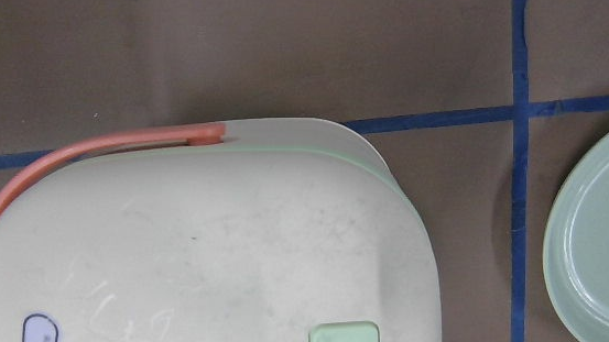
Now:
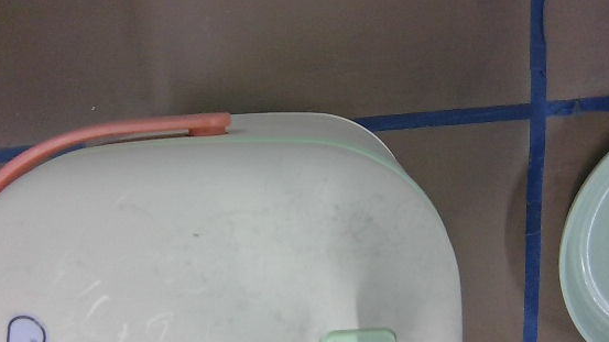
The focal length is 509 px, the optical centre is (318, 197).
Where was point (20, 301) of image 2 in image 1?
[34, 301]
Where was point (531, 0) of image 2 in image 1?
[512, 7]
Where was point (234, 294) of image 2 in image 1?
[229, 291]
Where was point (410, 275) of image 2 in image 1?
[390, 272]
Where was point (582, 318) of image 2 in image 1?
[565, 310]
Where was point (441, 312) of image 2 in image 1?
[419, 306]
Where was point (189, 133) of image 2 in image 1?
[187, 142]
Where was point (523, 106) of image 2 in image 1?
[506, 107]
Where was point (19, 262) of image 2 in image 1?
[32, 265]
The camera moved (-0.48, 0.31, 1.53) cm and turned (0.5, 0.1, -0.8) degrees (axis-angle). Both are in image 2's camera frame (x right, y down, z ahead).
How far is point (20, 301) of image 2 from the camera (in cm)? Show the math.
Same point in image 1: (34, 301)
Lens distortion: small
Without the rotation = (34, 301) rotated by (-0.5, -0.1, 0.8) degrees = (31, 302)
Shift in x = 31 - 20 = 11 px
Pixels from centre = 31 - 318 = -287 px
Depth = (focal length * move right - pixels from centre * move ahead) / shift = (509 * (-0.48) - (-287) * 1.53) / 11 = (-244.32 - (-439.11)) / 11 = 194.79 / 11 = 17.7 cm
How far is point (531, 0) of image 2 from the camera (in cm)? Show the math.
Same point in image 1: (512, 7)
Lens distortion: small
Without the rotation = (512, 7) rotated by (-0.5, -0.1, 0.8) degrees = (513, 15)
Shift in x = 513 - 531 = -18 px
Pixels from centre = 513 - 318 = 195 px
Depth = (focal length * move right - pixels from centre * move ahead) / shift = (509 * (-0.48) - 195 * 1.53) / (-18) = (-244.32 - 298.35) / (-18) = -542.67 / (-18) = 30.1 cm
